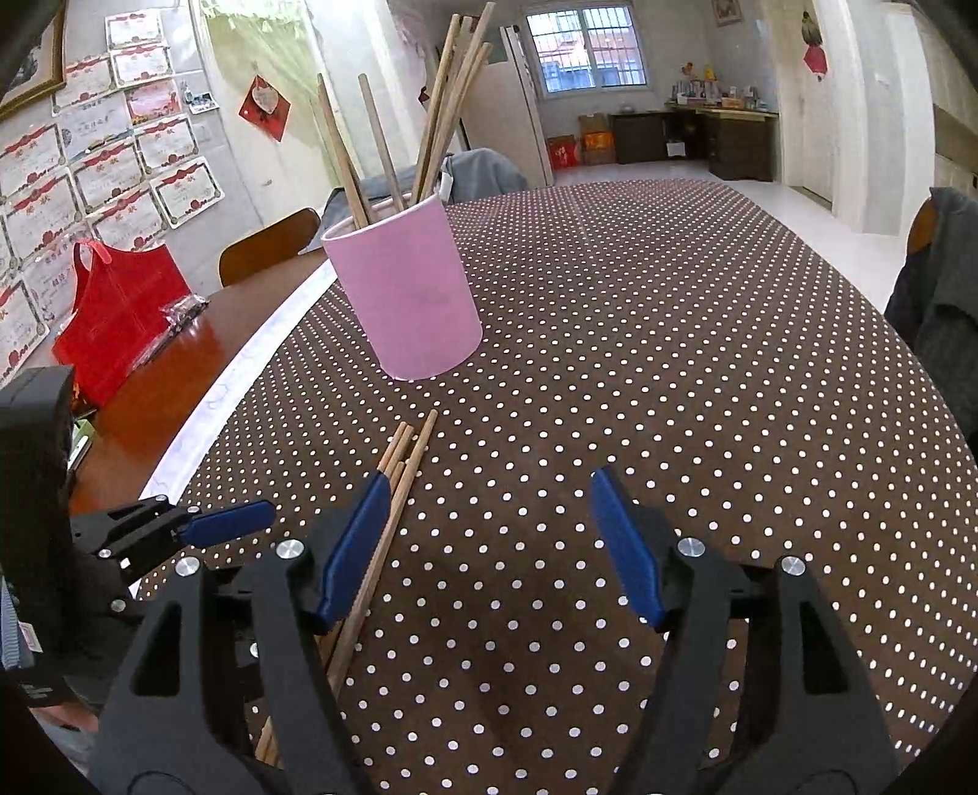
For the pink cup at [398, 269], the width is 7.4 cm.
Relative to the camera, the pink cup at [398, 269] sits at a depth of 20.2 cm.
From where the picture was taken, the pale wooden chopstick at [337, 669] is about 11.1 cm away.
